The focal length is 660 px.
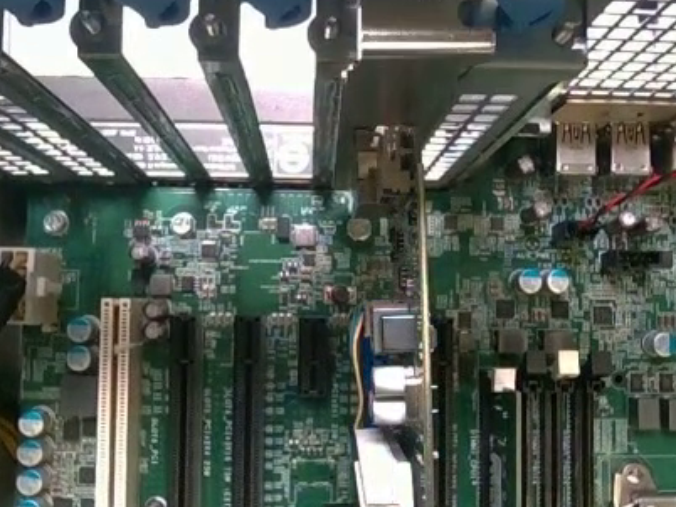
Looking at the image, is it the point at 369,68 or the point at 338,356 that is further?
the point at 338,356

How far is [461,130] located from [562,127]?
0.242 ft

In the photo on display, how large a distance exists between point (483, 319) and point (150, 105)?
0.428ft

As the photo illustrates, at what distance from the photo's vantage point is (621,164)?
0.21 m

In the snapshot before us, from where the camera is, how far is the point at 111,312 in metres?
0.20

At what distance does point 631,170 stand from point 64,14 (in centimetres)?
17.2

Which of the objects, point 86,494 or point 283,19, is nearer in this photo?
point 283,19

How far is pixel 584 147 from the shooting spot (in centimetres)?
21.3

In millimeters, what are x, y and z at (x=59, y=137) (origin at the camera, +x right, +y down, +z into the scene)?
(-70, -29, 166)

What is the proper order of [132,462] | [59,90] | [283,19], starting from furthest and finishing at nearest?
[132,462]
[59,90]
[283,19]

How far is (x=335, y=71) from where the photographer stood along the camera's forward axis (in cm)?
12.0

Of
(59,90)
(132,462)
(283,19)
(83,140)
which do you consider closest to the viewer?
(283,19)

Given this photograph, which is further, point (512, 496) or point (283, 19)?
point (512, 496)

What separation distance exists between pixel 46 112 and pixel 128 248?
80 mm

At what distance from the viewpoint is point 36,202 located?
0.721 feet

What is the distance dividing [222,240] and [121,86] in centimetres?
9.5

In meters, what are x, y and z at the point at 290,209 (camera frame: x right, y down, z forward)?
(-0.016, -0.015, 0.224)

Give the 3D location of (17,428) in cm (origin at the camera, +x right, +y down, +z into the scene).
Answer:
(-10.4, 5.7, 21.0)

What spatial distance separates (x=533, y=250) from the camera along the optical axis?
0.23 m

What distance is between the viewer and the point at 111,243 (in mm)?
220

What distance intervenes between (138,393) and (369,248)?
0.09 m

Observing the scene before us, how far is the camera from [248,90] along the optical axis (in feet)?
0.44

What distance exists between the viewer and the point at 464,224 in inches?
8.87
